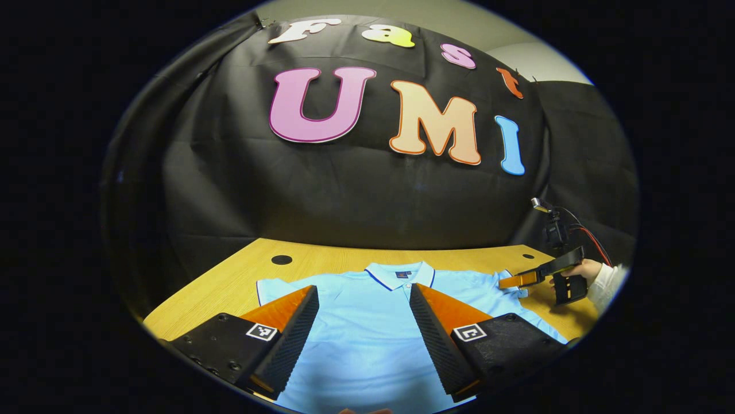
(1) is the spot at (324, 196) behind the light blue polo shirt located at (367, 322) depth-wise
Solution: Yes
(2) the wooden table located at (229, 287) further from lens than the spot at (333, 238)
Solution: No
(3) Does the gap between the lens and the spot at (302, 150) exceed 700 mm?
Solution: No
(4) Range to the spot at (481, 139)?
Solution: About 488 mm
(5) What's the distance to the spot at (262, 122) from the camera position?
Solution: About 422 mm
(6) please estimate depth for the spot at (438, 255)
Solution: About 487 mm
(7) Let me know the depth of the spot at (343, 92).
Solution: About 423 mm
